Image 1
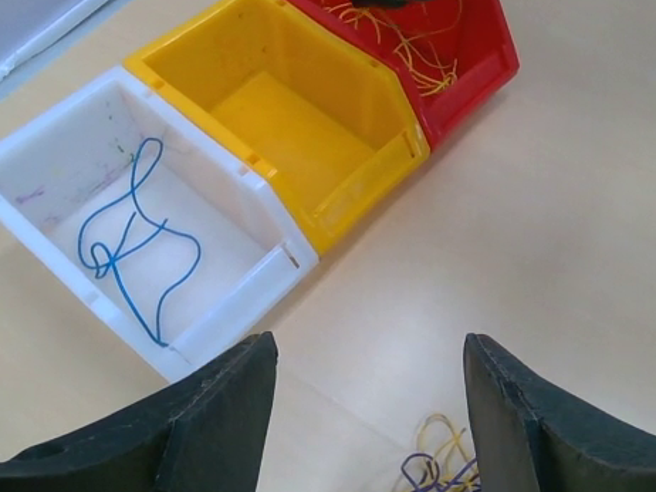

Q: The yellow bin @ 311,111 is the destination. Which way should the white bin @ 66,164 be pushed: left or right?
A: right
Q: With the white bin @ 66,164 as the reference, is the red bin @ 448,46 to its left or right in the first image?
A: right
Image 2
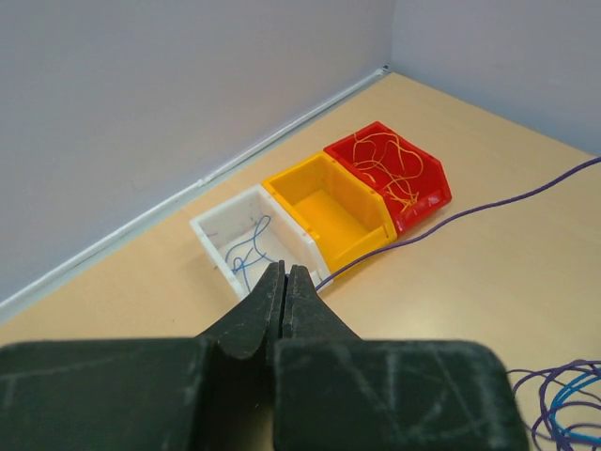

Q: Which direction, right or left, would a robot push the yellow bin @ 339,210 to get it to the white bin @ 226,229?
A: left
